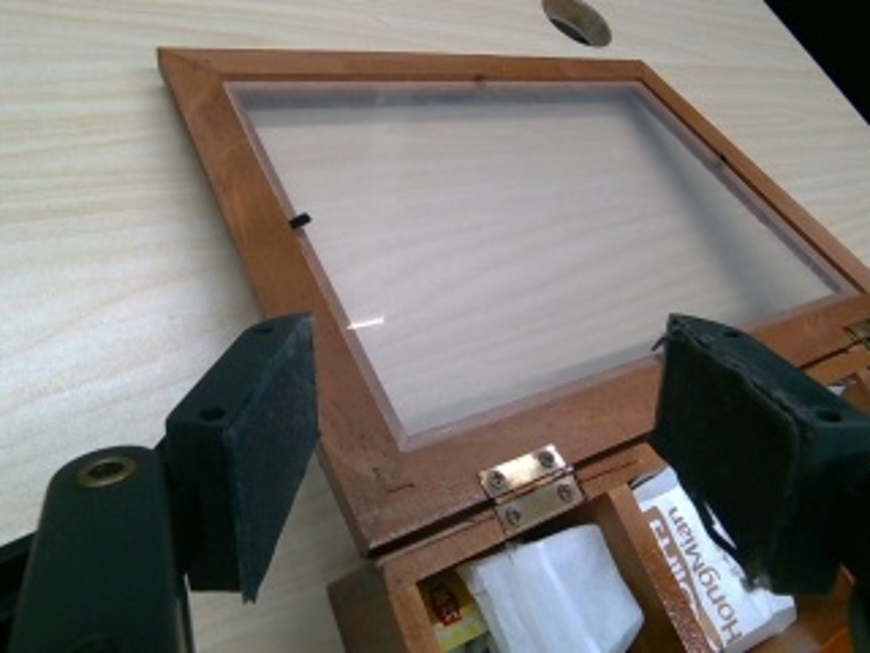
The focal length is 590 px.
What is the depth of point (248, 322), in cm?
19.1
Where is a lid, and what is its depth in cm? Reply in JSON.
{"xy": [498, 208], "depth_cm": 25.9}
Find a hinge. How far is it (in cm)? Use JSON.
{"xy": [531, 482], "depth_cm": 14.3}
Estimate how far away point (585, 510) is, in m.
0.152
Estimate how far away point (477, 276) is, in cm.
23.5
